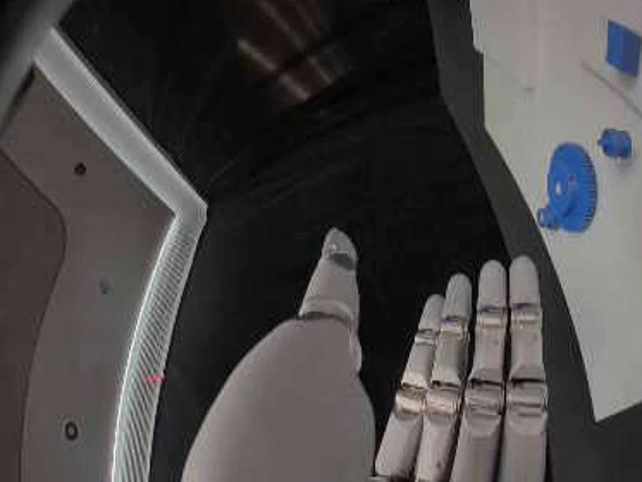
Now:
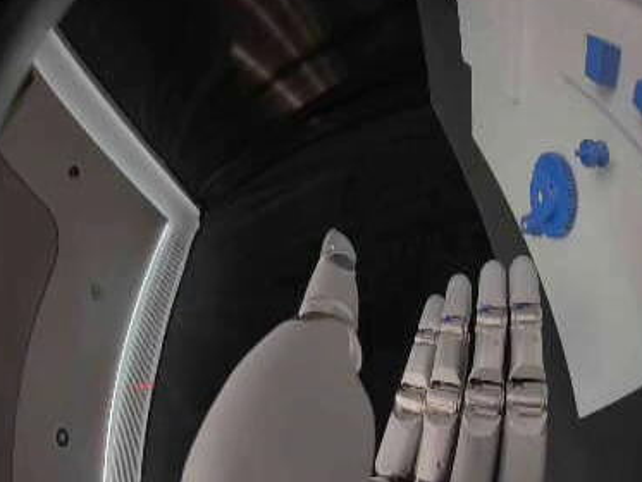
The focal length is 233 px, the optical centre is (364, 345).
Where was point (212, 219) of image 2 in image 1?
[219, 213]
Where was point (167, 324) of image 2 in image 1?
[175, 318]
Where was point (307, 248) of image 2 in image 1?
[315, 242]
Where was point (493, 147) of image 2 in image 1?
[506, 137]
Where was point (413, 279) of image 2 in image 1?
[423, 273]
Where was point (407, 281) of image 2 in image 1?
[416, 275]
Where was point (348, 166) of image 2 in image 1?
[356, 158]
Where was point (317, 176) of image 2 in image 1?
[325, 169]
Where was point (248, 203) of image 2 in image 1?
[256, 197]
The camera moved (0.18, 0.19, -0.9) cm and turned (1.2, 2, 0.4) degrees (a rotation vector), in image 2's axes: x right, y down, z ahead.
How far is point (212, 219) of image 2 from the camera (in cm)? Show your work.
Same point in image 1: (219, 213)
Lens distortion: too large to triangulate
Depth by eye ~ 129.2 cm
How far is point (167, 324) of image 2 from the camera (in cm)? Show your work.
Same point in image 1: (175, 318)
Lens distortion: too large to triangulate
Depth by eye ~ 112.2 cm
